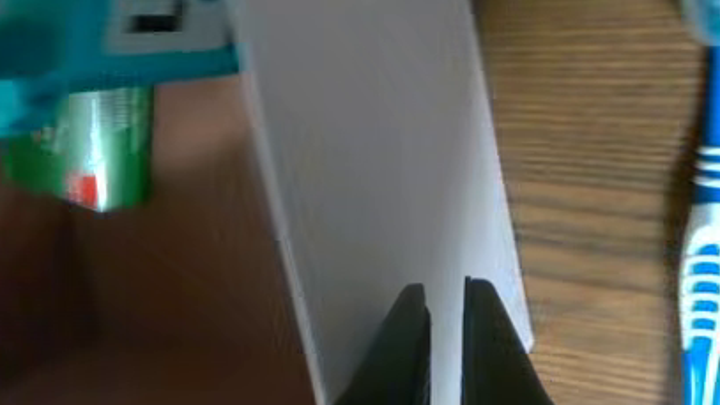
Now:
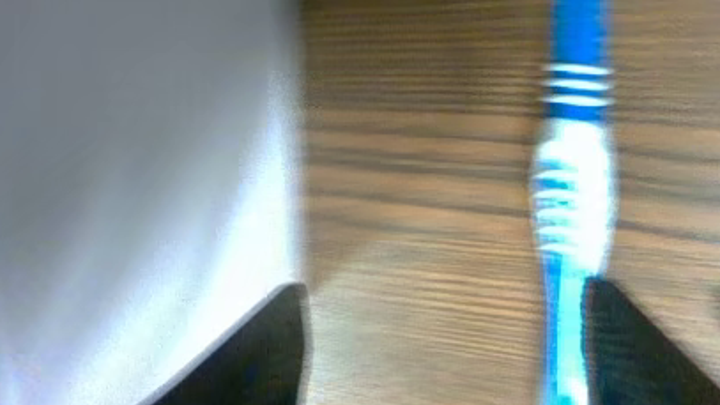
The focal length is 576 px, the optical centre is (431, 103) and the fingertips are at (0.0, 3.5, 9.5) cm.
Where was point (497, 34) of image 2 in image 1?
[641, 112]
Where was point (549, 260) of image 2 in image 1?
[698, 346]
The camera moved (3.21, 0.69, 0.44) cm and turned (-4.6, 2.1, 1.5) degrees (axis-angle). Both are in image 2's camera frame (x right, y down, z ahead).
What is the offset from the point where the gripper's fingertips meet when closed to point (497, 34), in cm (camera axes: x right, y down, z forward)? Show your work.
Same point in image 1: (641, 112)
Lens distortion: small
With the camera's turn undone = (641, 112) rotated by (4.6, -2.1, -1.5) degrees = (617, 61)
Disparity in x = 617 − 497 = 120 px
Pixels from centre = 617 − 431 = 186 px
Depth = (focal length × move right − pixels from centre × move ahead) ÷ disparity = (576 × 3.21 − 186 × 0.44) ÷ 120 = (1848.96 − 81.84) ÷ 120 = 1767.12 ÷ 120 = 14.7 cm
Right of the camera = (x − centre x) × depth ÷ focal length = (497 − 431) × 14.7 ÷ 576 = 1.7 cm
Down from the camera = (y − centre y) × depth ÷ focal length = (34 − 103) × 14.7 ÷ 576 = -1.8 cm
From the fingertips = (right, down, depth) − fingertips = (1.7, -1.8, 14.7) − (0.0, 3.5, 9.5) = (1.7, -5.3, 5.2) cm
Between the fingers? no
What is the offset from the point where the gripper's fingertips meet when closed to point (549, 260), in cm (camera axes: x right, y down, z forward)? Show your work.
Same point in image 1: (698, 346)
Lens distortion: small
With the camera's turn undone = (698, 346) rotated by (4.6, -2.1, -1.5) degrees = (671, 283)
Disparity in x = 671 − 549 = 122 px
Pixels from centre = 671 − 431 = 240 px
Depth = (focal length × move right − pixels from centre × move ahead) ÷ disparity = (576 × 3.21 − 240 × 0.44) ÷ 122 = (1848.96 − 105.6) ÷ 122 = 1743.36 ÷ 122 = 14.3 cm
Right of the camera = (x − centre x) × depth ÷ focal length = (549 − 431) × 14.3 ÷ 576 = 2.9 cm
Down from the camera = (y − centre y) × depth ÷ focal length = (260 − 103) × 14.3 ÷ 576 = 3.9 cm
From the fingertips = (right, down, depth) − fingertips = (2.9, 3.9, 14.3) − (0.0, 3.5, 9.5) = (2.9, 0.4, 4.8) cm
Between the fingers? no
